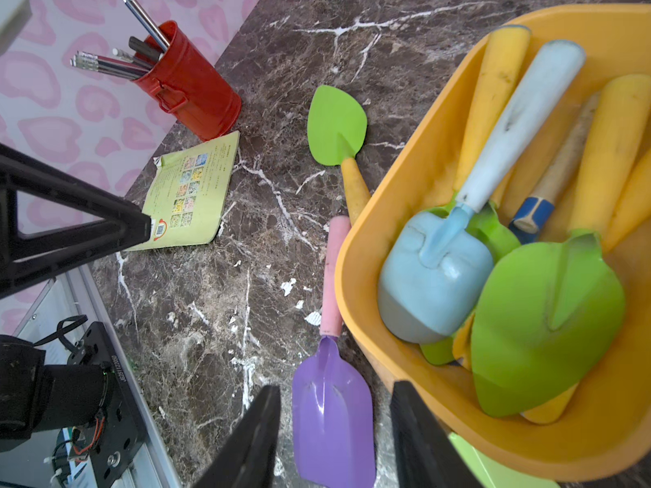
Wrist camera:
closest to cam between the point at [561, 304] and the point at [199, 39]? Going with the point at [561, 304].
I want to know how far the point at [519, 425] is from the camera. Estimated at 15.5 centimeters.
Checking: how far is the point at [142, 218] from my camera right now? Its depth is about 16.6 centimeters.
depth of the point at [489, 336] Approximately 15.7 centimeters.
